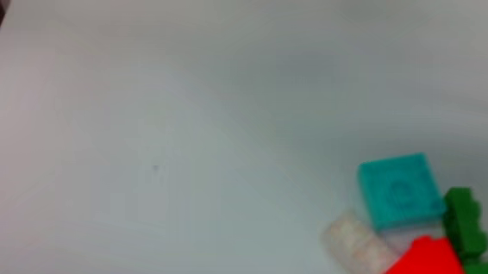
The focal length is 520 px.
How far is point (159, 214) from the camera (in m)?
0.237
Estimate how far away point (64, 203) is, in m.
0.236
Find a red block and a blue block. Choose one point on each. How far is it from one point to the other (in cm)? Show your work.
Red block: at (429, 269), depth ≈ 21.7 cm
Blue block: at (401, 194), depth ≈ 23.7 cm
Gap across the image ≈ 3.2 cm
Depth gap = 23.7 - 21.7 = 2.0 cm
Total distance = √(gap across the image² + depth gap²) = √(3.2² + 2.0²) = 3.8 cm
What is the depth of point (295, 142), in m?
0.260
